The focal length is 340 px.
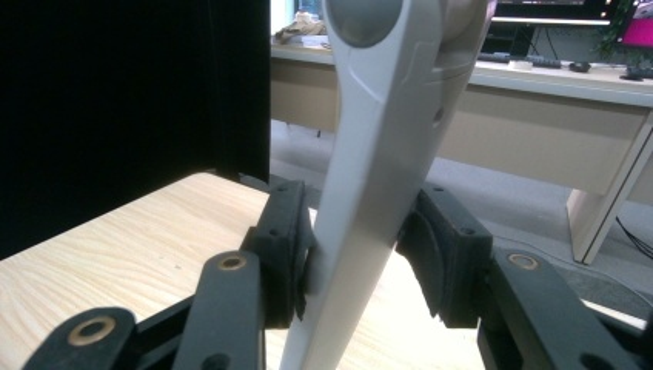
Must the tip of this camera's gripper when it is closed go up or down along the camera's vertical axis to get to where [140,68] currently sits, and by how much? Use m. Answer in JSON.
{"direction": "up", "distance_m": 0.311}

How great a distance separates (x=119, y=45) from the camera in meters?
0.810

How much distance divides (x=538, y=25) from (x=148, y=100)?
1.637 meters

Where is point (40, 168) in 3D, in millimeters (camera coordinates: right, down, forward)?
(-629, -36, 733)

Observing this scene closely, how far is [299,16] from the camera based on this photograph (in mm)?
1914

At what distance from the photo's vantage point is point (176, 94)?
3.184 feet

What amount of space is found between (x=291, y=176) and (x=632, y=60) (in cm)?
173.3

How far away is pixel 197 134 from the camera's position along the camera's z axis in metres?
1.080

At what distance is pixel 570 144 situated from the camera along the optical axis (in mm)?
1280

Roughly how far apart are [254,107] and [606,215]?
4.701 feet

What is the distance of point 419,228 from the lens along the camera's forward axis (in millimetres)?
86

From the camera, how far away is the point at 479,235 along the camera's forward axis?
0.232 feet

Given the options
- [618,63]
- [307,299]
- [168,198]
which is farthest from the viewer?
[618,63]

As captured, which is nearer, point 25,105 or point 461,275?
point 461,275

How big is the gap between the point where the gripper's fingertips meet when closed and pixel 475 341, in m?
0.302

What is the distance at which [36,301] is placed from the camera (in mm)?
354

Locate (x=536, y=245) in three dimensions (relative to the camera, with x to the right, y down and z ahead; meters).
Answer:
(0.973, 0.280, 1.538)

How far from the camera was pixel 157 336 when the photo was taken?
62 mm

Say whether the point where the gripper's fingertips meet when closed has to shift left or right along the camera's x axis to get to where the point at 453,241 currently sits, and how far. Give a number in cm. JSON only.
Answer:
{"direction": "right", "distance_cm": 1.9}

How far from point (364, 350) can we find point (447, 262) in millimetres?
281

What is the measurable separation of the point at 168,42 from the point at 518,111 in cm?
125.9

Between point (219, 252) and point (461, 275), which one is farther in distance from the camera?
point (219, 252)

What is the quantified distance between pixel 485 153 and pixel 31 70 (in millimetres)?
1510

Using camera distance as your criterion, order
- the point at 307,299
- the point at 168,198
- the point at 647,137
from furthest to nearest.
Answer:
the point at 647,137 > the point at 168,198 > the point at 307,299

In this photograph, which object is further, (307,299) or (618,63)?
(618,63)

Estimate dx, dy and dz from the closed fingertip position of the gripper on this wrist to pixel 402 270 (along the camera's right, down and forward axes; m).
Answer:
(0.087, 0.100, 0.308)

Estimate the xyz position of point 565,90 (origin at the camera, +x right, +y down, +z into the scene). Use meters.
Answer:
(0.852, -0.338, 1.181)
